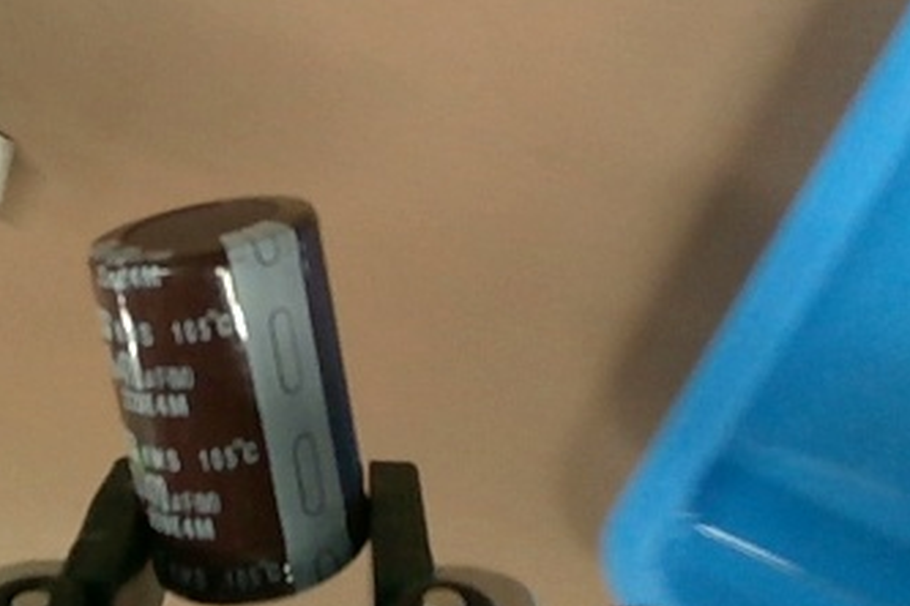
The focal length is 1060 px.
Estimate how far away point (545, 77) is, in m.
0.290
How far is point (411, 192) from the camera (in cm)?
31.1
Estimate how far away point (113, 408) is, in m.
0.365
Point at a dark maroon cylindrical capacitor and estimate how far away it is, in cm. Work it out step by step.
Position in the image: (214, 296)
Edge pixels: (127, 421), (342, 381)
Apparent size = sqrt((342 - 127)**2 + (421 - 381)**2) = 219 px
Actual size ~ 2.6 cm
Depth = focal length * actual size / apparent size = 1060 * 2.6 / 219 = 12.6 cm
